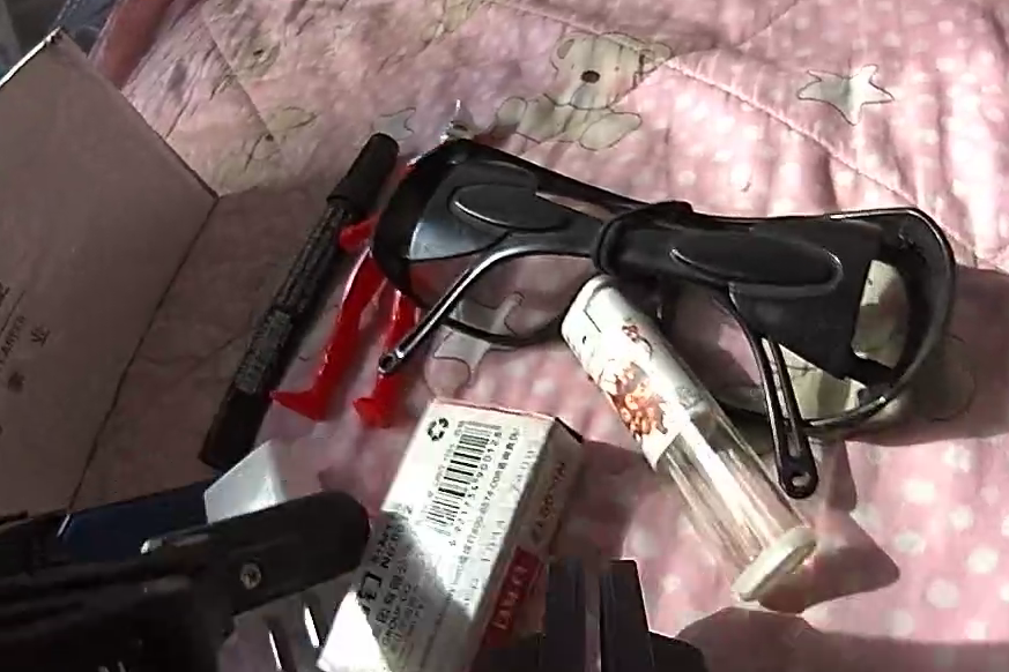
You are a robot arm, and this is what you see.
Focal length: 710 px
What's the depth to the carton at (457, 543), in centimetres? about 14cm
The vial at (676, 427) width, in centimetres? about 2cm
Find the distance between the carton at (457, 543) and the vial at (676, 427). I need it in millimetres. about 49mm
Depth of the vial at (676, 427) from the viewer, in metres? about 0.14m
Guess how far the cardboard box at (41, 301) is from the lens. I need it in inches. about 9in
